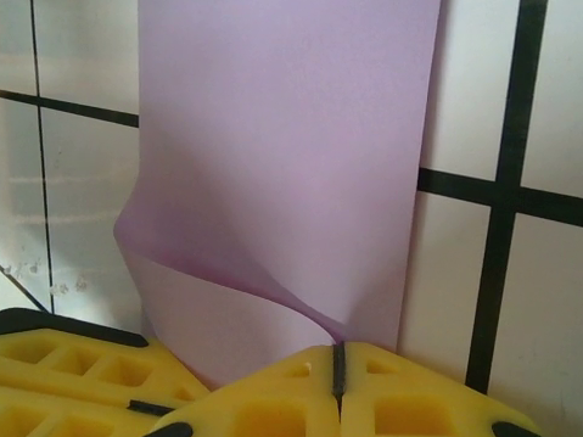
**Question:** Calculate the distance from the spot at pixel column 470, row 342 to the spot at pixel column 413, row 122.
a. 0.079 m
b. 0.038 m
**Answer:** b

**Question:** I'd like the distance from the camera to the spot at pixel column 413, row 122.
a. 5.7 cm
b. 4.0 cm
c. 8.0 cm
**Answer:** c

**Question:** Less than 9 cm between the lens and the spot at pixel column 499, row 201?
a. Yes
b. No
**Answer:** a

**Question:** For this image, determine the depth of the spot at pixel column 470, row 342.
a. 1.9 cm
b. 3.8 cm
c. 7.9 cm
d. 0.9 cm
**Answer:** c

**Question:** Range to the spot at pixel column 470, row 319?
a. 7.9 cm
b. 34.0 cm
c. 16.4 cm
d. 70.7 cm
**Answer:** a

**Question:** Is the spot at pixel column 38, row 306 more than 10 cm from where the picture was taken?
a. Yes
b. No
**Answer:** a

